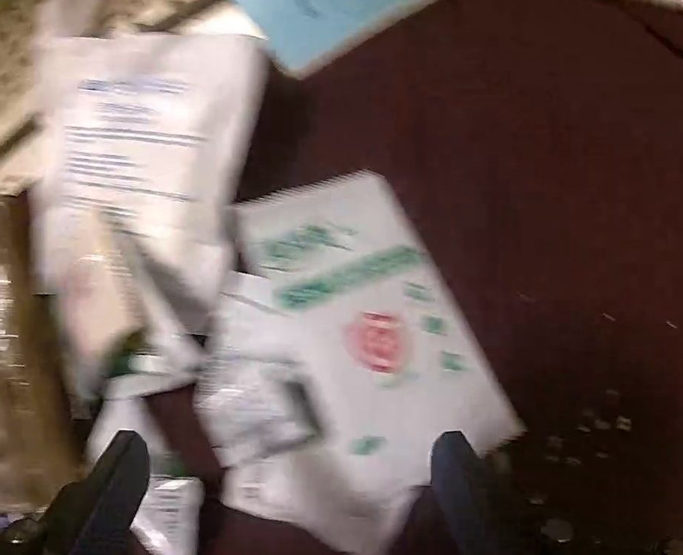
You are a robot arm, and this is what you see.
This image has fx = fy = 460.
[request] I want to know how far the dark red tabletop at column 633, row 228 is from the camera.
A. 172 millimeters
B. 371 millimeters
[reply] A.
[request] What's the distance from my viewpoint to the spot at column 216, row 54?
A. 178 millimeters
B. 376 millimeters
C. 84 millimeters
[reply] A.
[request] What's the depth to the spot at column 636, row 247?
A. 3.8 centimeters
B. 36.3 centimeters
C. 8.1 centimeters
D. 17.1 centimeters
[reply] D.
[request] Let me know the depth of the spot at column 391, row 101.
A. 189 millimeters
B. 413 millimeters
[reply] A.
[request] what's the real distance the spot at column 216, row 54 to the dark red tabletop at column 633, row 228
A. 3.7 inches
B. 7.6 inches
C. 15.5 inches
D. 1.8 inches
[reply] B.
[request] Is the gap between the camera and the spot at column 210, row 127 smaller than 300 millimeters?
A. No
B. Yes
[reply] B.
